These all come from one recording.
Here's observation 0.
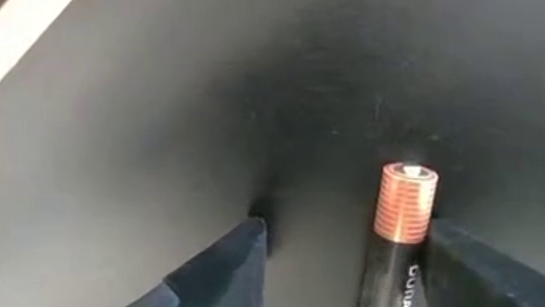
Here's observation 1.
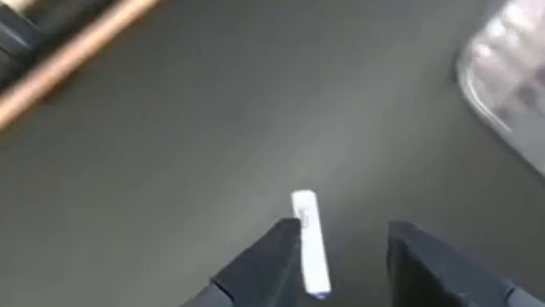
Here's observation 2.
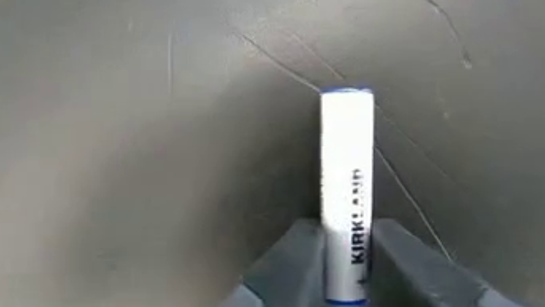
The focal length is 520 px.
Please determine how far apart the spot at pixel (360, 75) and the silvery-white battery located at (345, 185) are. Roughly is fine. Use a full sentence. Measured in 3D, the distance from the spot at pixel (360, 75) to the silvery-white battery located at (345, 185) is 22 mm.
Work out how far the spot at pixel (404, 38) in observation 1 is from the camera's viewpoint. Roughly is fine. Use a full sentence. The camera sees the spot at pixel (404, 38) in observation 1 at a depth of 228 mm.
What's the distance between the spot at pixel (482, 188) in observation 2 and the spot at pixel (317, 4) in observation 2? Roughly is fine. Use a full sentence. Measured in 3D, the distance from the spot at pixel (482, 188) in observation 2 to the spot at pixel (317, 4) in observation 2 is 48 mm.
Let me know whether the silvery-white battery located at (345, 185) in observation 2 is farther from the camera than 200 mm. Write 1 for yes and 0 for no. 0
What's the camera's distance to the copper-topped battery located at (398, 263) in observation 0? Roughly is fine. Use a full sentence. The z-distance from the camera to the copper-topped battery located at (398, 263) in observation 0 is 100 mm.
